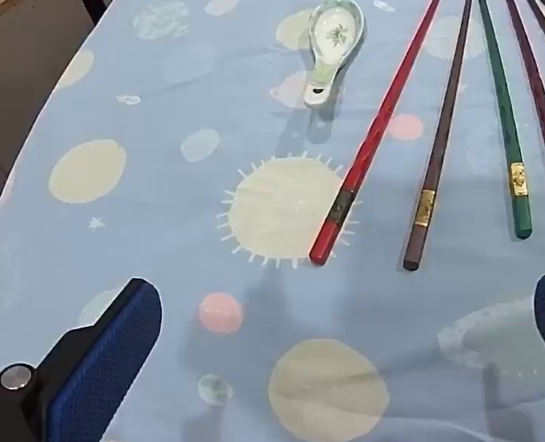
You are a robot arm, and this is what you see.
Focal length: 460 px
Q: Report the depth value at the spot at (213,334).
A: Approximately 20.3 cm.
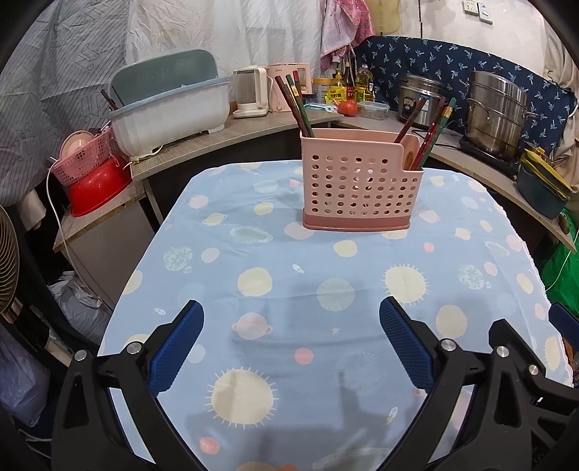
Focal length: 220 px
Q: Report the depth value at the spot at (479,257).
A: Approximately 27.6 cm.
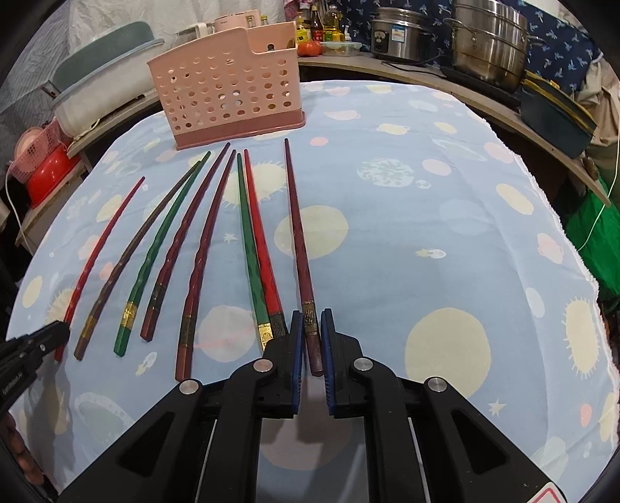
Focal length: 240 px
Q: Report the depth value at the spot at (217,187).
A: Approximately 20.4 cm.
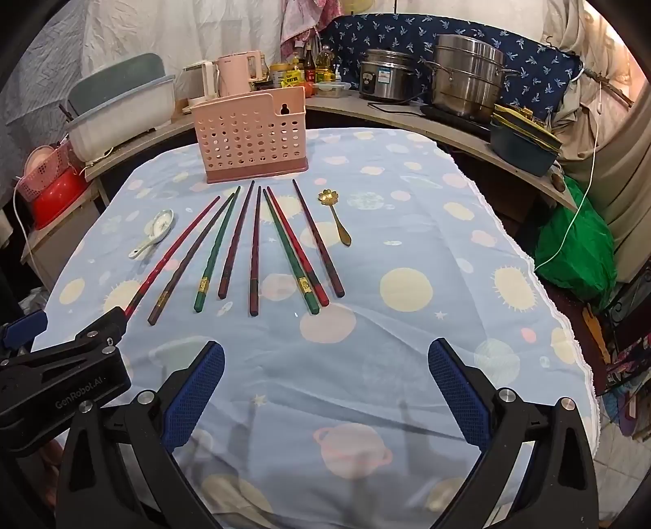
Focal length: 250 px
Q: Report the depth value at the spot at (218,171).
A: Approximately 39.0 cm.
